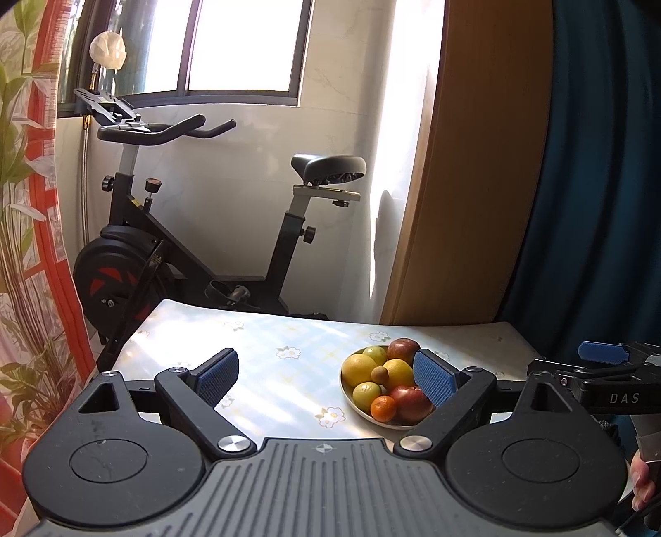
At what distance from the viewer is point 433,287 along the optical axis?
67.5 centimetres

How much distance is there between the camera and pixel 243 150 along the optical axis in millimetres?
1072

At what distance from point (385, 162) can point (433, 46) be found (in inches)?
15.28

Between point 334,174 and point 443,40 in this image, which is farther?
point 334,174

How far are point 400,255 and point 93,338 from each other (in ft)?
4.559

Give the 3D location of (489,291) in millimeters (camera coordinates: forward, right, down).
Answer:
(701, 406, 37)

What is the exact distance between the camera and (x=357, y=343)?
1.965ft

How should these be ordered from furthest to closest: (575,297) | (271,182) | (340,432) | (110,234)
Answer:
(271,182) → (110,234) → (575,297) → (340,432)

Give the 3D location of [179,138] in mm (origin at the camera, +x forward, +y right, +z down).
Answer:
(1025, -585, -546)

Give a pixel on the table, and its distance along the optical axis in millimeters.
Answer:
(264, 343), 562 millimeters

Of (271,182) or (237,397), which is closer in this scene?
(237,397)

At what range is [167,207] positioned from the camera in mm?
1128

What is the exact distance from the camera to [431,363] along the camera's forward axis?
12.0 centimetres

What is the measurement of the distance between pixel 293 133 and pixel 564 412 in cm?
116.8

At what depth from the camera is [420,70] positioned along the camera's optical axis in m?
0.565

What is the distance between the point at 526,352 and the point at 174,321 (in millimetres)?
788

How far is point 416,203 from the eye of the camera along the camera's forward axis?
0.599 m

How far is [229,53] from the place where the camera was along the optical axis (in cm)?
100.8
